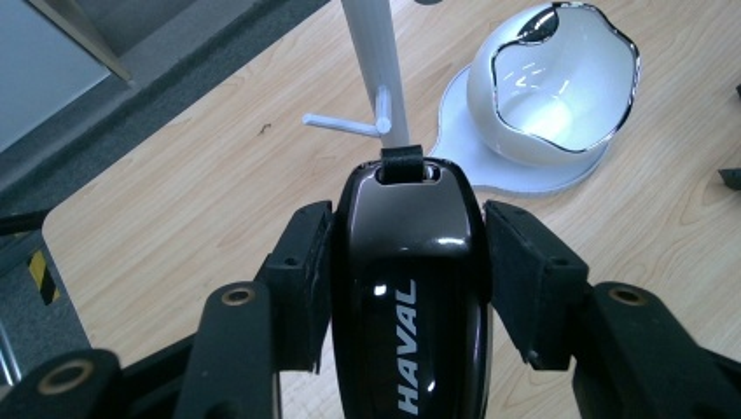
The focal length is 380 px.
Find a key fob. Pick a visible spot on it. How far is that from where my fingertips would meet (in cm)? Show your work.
Where the fingertips would meet: pixel (403, 234), depth ≈ 11.4 cm
Key fob: pixel (409, 248), depth ≈ 9.1 cm
Forward = object depth - fingertip depth = 9.1 - 11.4 = -2.3 cm
Right of the fingertips ≈ 0.0 cm
Down from the fingertips ≈ 0.2 cm
Total distance = √(forward² + right² + down²) = √((-2.3)² + 0.0² + 0.2²) = 2.3 cm
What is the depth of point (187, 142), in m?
0.452
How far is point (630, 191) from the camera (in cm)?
35.2
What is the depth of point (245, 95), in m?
0.462
